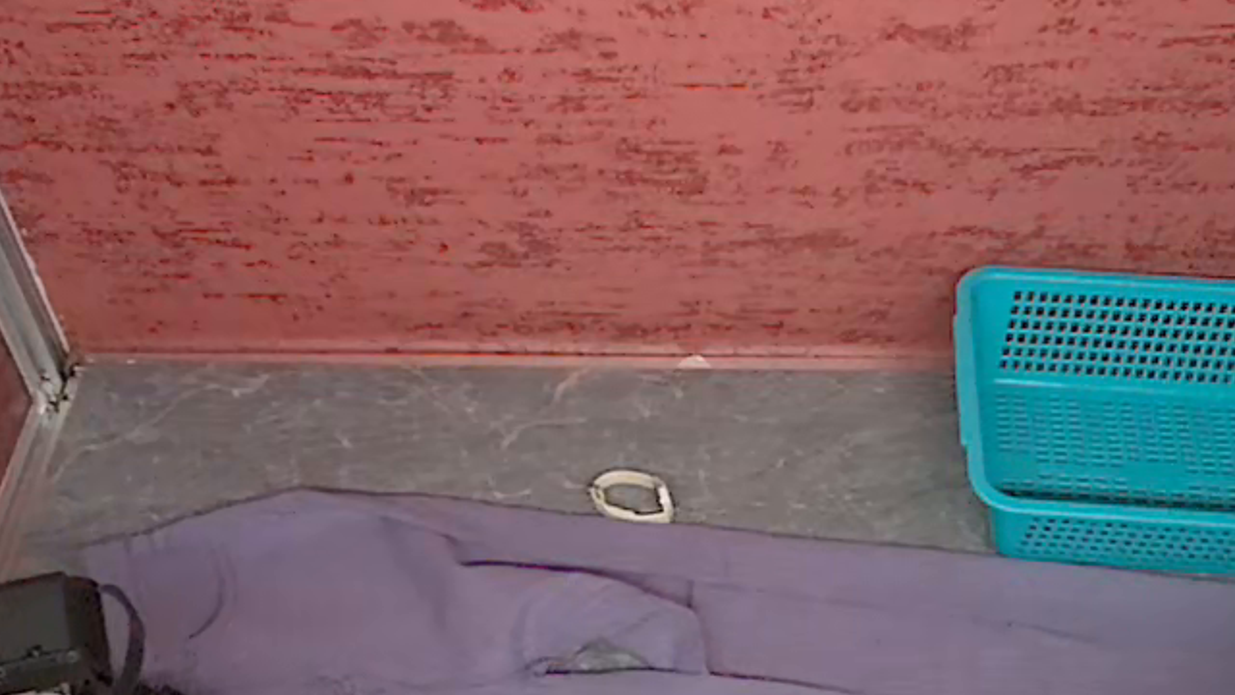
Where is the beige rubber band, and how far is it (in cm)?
(631, 502), 114.7 cm
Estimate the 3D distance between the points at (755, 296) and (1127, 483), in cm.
35.0
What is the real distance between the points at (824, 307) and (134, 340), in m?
0.624
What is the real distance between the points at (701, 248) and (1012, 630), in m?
0.404
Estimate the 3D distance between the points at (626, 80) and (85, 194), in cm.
45.7
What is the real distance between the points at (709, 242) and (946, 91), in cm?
23.0
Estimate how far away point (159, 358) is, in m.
1.260
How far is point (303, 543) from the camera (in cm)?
109.8
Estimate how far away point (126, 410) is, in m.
1.212
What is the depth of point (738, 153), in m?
1.091
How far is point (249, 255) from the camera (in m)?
1.185
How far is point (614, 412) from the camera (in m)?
1.206
